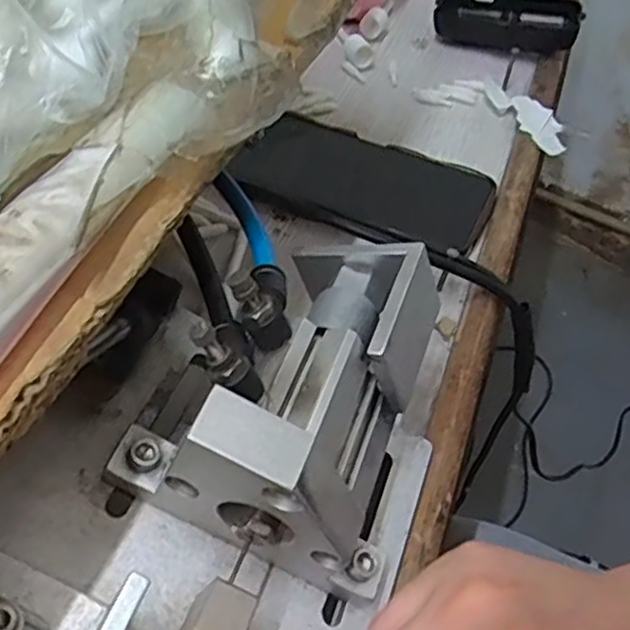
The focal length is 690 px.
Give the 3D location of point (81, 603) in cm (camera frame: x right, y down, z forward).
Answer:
(-7.7, 9.5, 22.3)

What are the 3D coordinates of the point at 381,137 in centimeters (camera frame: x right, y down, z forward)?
(4.7, -12.4, 48.7)

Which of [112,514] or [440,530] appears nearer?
[112,514]

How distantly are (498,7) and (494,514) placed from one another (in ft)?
2.491

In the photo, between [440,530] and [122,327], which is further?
[440,530]

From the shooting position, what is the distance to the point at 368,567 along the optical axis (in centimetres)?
25.3

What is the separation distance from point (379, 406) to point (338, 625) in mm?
85

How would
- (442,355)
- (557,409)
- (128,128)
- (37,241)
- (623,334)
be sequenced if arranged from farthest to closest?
(623,334), (557,409), (442,355), (128,128), (37,241)

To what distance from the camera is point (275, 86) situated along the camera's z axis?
0.851 feet

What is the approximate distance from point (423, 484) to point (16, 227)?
0.649ft

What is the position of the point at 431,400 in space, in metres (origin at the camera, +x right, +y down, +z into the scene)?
(0.059, 0.043, 0.345)

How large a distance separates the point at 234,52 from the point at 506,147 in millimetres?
280

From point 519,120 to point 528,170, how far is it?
0.059m

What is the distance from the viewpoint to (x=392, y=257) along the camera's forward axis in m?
0.286

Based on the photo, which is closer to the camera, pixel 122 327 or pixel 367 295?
pixel 122 327

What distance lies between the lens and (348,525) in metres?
0.233

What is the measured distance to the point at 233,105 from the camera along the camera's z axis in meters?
0.249

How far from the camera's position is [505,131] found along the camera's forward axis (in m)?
0.497

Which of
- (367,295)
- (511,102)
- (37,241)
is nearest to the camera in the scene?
(37,241)

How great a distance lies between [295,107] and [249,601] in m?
0.374

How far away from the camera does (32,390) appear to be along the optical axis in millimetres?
183

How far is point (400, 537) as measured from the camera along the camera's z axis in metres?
0.285

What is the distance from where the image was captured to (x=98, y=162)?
0.214 metres
